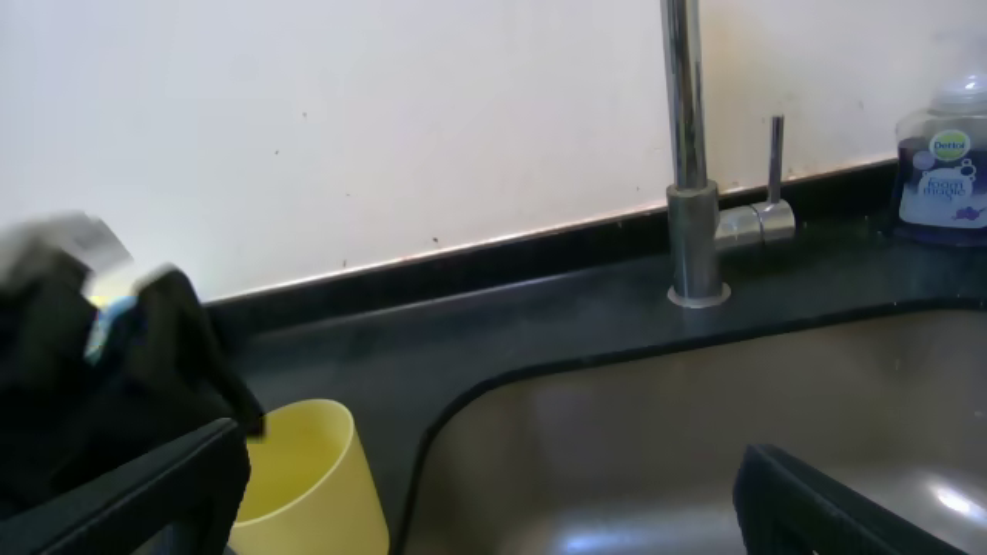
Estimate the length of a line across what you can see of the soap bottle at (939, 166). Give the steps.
Physical size ≈ 11.7 cm
Edge pixels: (939, 88), (939, 242)
Size in the image = 242 − 88 = 154 px
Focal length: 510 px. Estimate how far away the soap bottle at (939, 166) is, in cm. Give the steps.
Distance from the camera = focal length × physical size ÷ size in the image = 510 × 11.7 ÷ 154 = 38.7 cm
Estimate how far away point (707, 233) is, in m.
0.378
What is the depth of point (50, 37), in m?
0.434
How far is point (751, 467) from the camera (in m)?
0.095
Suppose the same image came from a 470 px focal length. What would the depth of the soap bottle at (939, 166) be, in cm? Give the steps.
Distance from the camera = focal length × physical size ÷ size in the image = 470 × 11.7 ÷ 154 = 35.7 cm
